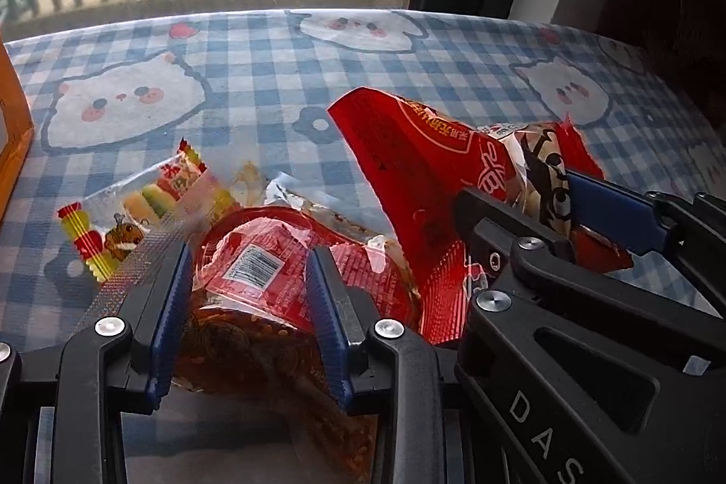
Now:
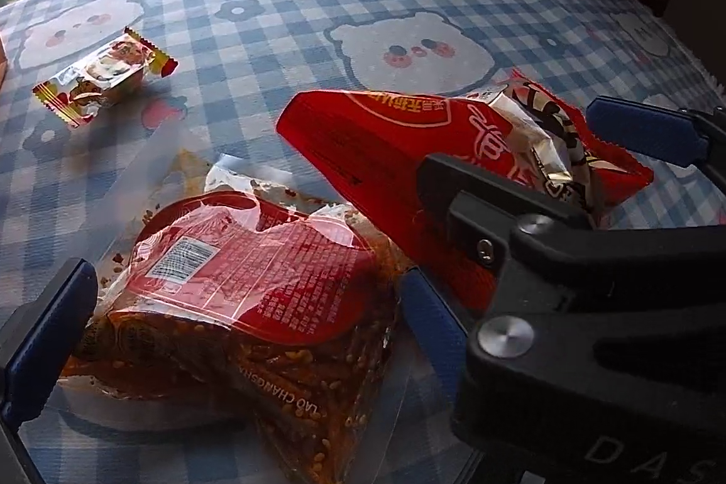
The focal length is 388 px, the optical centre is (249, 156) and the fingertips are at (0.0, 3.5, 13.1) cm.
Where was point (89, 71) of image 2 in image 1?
[131, 209]
